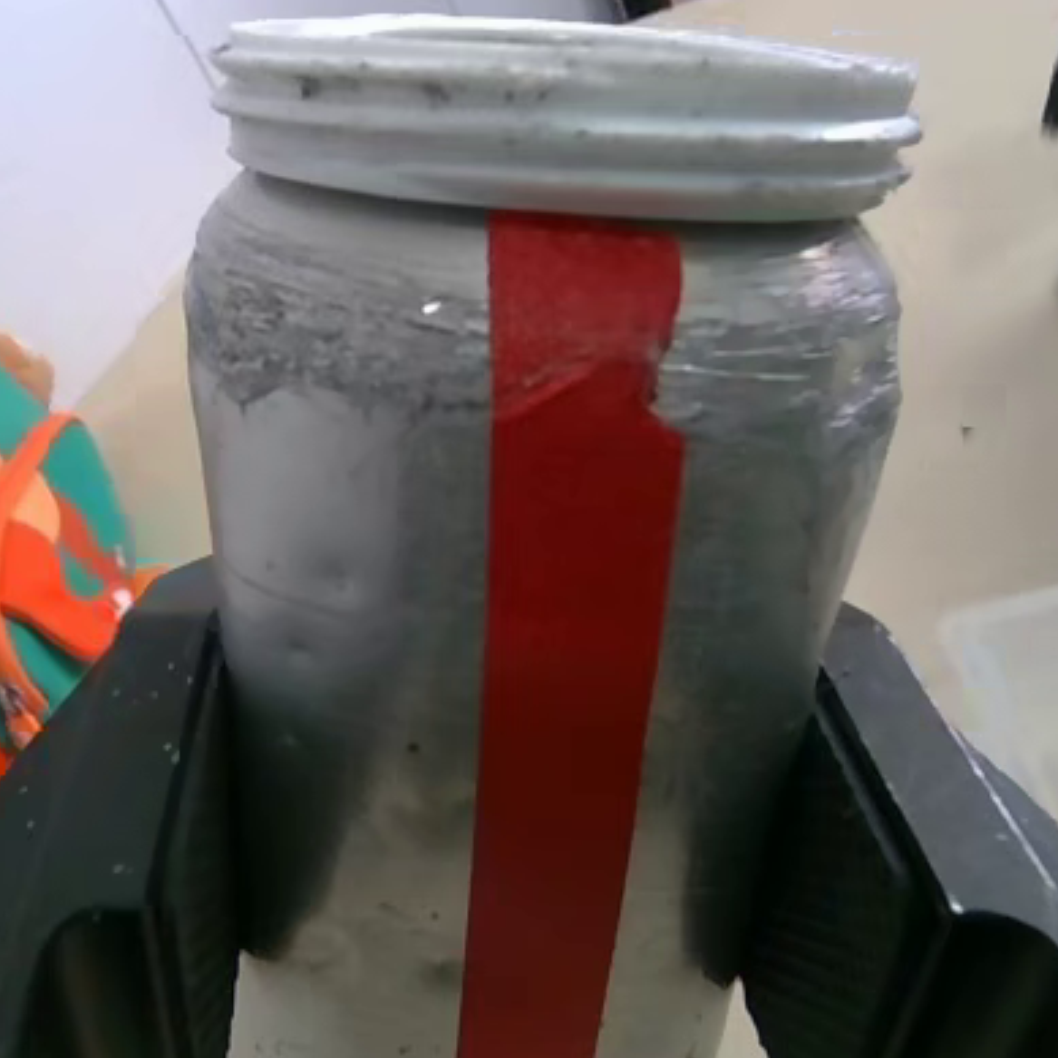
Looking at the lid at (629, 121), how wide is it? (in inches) 0.4 inches
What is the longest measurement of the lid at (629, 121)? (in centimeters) 3.9 centimeters
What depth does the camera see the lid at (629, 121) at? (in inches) 2.2 inches
